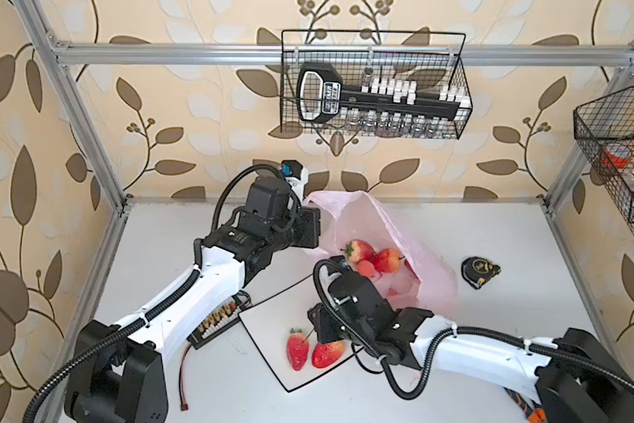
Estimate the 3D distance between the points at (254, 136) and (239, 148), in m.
0.054
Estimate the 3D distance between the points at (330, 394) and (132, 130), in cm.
76.7
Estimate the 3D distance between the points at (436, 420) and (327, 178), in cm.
64.4
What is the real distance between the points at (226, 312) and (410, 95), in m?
0.580
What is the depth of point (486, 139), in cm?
111.5
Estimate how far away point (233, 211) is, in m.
0.676
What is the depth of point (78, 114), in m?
1.039
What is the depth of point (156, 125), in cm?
109.7
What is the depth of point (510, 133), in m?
1.104
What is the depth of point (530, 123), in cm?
108.1
